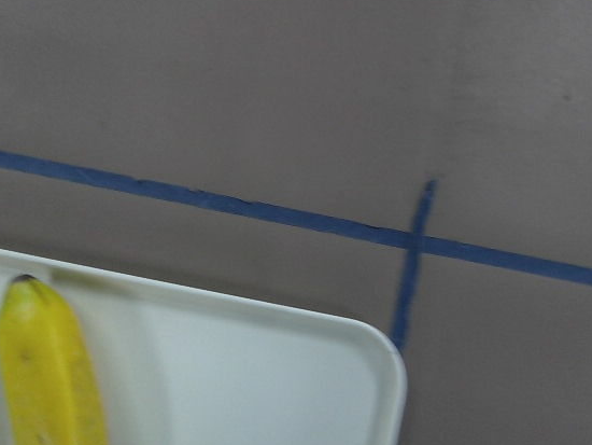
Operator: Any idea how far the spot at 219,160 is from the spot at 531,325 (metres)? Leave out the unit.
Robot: 0.20
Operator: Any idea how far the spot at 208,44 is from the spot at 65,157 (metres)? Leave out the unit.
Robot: 0.11
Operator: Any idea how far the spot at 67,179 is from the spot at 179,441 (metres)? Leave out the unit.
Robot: 0.16
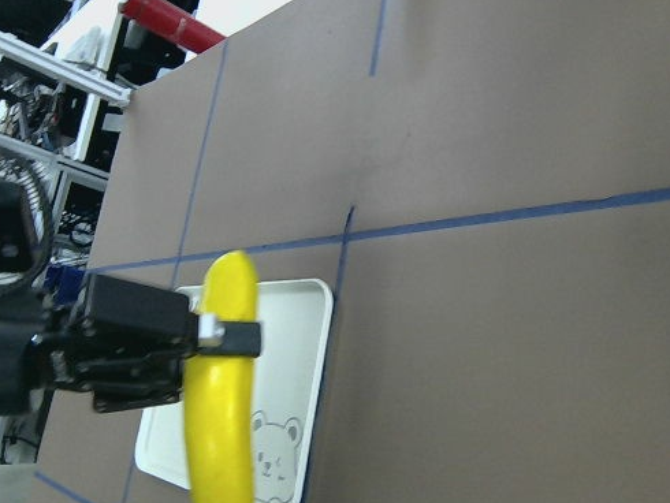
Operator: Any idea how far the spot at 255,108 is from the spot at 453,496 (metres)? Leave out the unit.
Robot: 0.66
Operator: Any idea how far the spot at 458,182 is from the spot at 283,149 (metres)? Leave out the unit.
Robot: 0.33
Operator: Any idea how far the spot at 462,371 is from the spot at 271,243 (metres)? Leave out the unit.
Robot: 0.37
